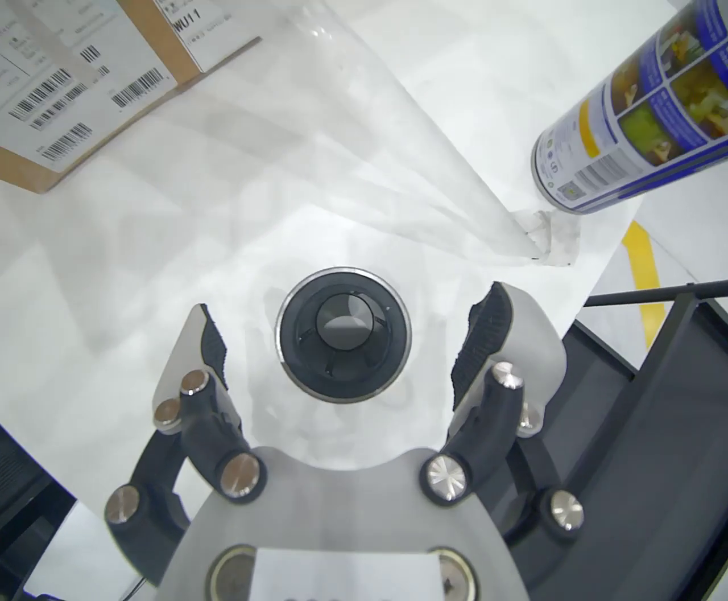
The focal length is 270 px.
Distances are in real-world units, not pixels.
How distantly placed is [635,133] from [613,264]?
991 mm

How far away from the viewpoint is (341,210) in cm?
17.6

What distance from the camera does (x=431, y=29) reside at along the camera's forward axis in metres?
0.181

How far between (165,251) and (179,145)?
0.236 ft

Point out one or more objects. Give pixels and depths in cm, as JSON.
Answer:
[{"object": "spray can", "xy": [630, 120], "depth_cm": 10.1}]

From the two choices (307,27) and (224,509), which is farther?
(307,27)

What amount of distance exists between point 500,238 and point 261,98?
0.185 metres

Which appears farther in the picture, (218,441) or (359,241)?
(359,241)

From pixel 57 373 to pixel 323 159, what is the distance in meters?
0.230

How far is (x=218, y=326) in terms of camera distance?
174mm

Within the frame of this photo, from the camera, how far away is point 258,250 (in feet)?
0.575

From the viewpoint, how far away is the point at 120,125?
169mm

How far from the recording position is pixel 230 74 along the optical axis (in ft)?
0.584

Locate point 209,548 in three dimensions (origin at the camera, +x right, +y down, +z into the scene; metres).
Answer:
(-0.027, 0.048, 0.048)

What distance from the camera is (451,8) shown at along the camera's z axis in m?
0.181

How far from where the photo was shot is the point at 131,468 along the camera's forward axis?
17.3cm

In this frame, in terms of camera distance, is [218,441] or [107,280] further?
[107,280]

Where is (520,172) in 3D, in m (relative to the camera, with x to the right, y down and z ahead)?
(0.113, -0.081, 0.174)
